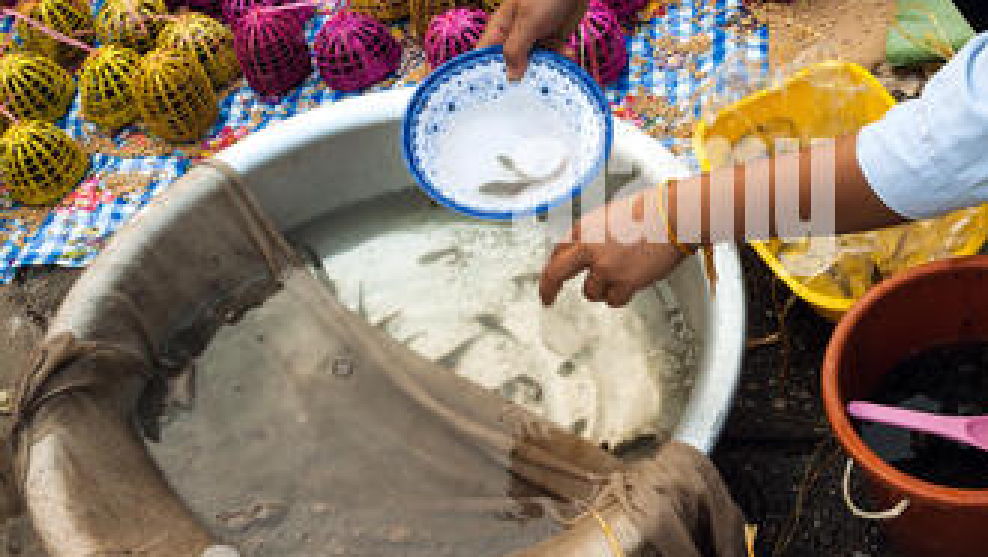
Comparing the white and blue bowl at (486, 91) with the yellow woven cage at (175, 97), the object at greater depth is the yellow woven cage.
distance from the yellow woven cage at (175, 97) to the pink plastic scoop at (977, 429) is roughly 0.95 metres
The yellow woven cage at (175, 97) has a width of 0.08 metres.
Relative to the camera, the pink plastic scoop at (977, 429) sits at a depth of 1.41 metres.
The white and blue bowl at (486, 91) is approximately 0.19 metres in width.
